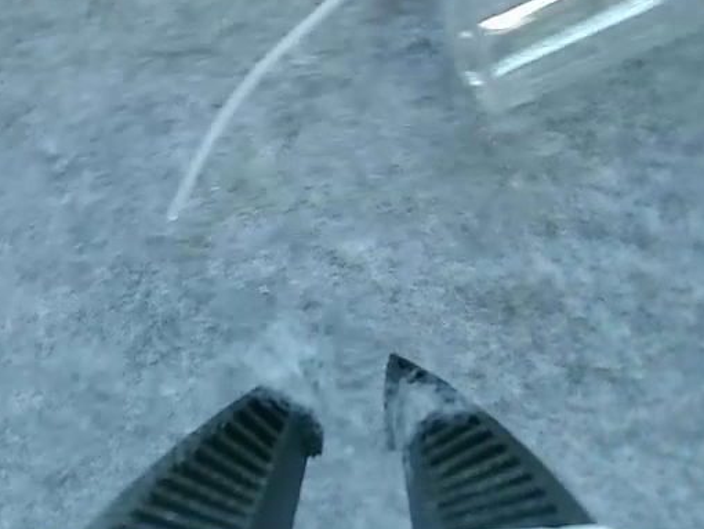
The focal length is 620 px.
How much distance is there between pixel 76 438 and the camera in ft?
0.585

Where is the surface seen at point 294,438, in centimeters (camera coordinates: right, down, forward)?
(-1.1, 3.3, 11.6)

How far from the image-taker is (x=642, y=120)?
16.4cm

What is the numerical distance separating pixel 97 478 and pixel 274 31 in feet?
0.483

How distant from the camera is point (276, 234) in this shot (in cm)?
18.1

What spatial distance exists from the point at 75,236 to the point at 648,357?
170mm

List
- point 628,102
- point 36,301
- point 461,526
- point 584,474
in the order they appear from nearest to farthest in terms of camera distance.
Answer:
1. point 461,526
2. point 584,474
3. point 628,102
4. point 36,301

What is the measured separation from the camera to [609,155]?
0.537 ft

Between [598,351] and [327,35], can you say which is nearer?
[598,351]

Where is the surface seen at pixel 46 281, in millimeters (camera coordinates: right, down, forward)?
(-97, 5, 198)

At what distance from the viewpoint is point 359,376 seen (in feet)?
0.532

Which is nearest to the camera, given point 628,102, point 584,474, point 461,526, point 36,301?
point 461,526

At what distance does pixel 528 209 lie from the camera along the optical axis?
165mm

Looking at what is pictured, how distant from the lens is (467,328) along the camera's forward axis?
6.26 inches

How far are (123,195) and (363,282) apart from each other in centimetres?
8.7

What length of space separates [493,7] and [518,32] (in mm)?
12

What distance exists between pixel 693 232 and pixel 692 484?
58 mm

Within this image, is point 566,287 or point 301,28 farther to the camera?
point 301,28

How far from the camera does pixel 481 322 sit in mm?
159

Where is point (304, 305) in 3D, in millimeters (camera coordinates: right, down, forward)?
(-13, 12, 172)

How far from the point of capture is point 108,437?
0.577 feet

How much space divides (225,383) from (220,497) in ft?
0.262

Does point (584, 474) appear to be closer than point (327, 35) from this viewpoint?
Yes
